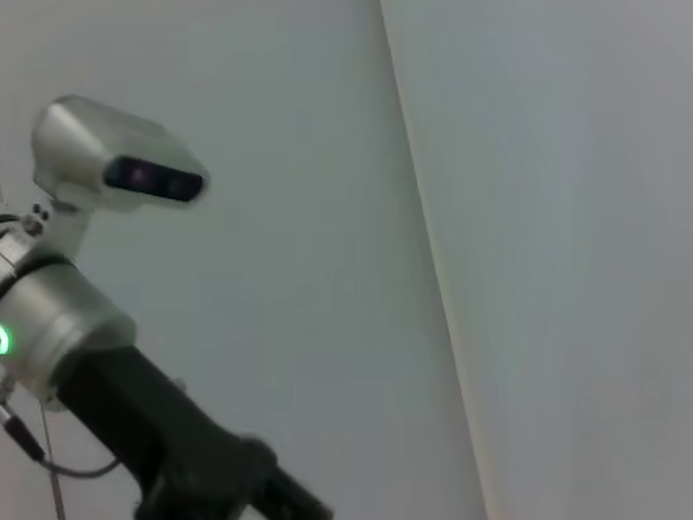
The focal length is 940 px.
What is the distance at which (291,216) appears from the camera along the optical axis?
902 mm

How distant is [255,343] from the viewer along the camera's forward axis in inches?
34.42

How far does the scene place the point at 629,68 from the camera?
63.4 centimetres

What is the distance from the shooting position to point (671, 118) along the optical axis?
0.61 m

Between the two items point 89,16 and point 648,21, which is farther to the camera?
point 89,16

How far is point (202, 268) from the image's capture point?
0.87 meters

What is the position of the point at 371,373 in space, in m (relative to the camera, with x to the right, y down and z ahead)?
(0.024, 0.107, 0.896)

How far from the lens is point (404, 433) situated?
0.89 metres

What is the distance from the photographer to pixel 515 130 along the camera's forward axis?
0.74 meters

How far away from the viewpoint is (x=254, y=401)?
34.02 inches

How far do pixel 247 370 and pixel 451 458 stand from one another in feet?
0.69

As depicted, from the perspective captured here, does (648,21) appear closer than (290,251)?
Yes

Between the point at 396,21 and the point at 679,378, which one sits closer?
the point at 679,378

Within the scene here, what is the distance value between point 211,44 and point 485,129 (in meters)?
0.29

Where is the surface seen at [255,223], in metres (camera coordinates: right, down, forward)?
(-0.086, -0.035, 0.893)

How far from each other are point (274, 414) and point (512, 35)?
1.283ft

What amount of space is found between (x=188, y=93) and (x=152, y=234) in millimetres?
141

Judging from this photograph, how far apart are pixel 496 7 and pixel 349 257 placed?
0.28 meters

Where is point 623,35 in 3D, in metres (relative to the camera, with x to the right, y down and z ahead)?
(0.182, -0.148, 0.637)

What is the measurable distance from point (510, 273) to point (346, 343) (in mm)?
195

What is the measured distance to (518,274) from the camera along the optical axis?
76.0 centimetres
